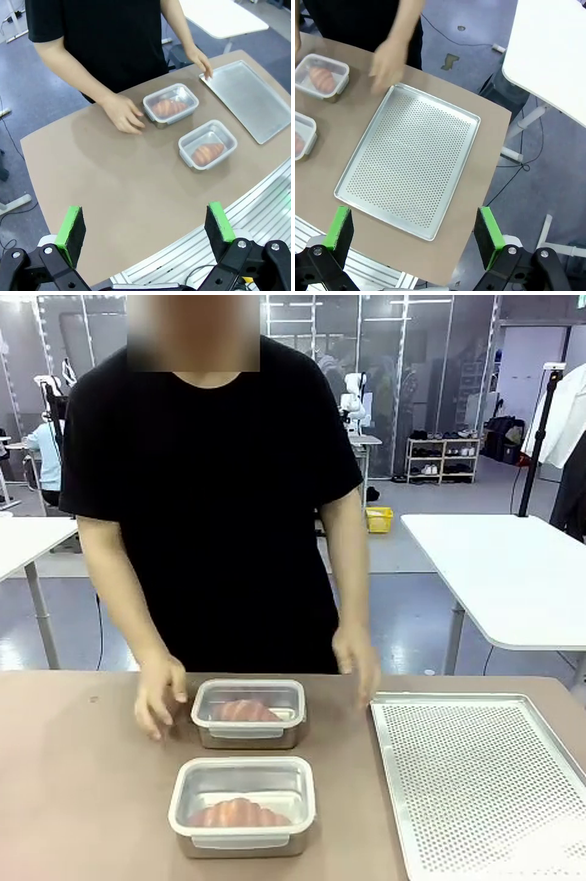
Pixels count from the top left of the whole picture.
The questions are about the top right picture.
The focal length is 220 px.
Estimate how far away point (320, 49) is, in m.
0.725
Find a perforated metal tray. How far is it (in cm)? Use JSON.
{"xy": [410, 159], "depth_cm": 63.3}
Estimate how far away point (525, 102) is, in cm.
125.2
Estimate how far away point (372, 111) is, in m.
0.668
